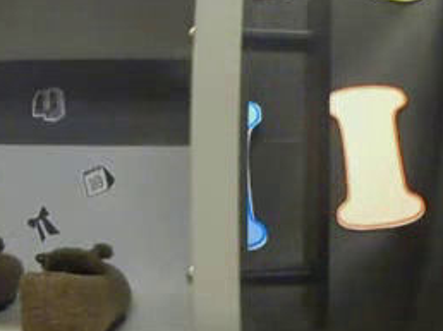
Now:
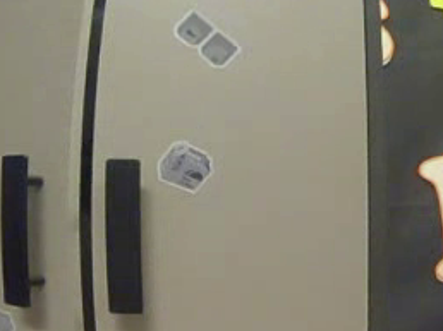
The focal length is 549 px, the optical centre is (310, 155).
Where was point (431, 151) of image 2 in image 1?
[336, 84]
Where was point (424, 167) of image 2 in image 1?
[328, 101]
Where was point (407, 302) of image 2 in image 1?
[303, 248]
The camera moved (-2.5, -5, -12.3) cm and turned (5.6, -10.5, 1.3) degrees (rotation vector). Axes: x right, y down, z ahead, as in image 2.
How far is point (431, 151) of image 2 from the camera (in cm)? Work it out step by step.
Match in image 1: (336, 84)
Lens distortion: too large to triangulate
Depth ~ 124.6 cm
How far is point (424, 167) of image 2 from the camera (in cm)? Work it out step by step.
Match in image 1: (328, 101)
Lens distortion: too large to triangulate
Depth ~ 122.7 cm
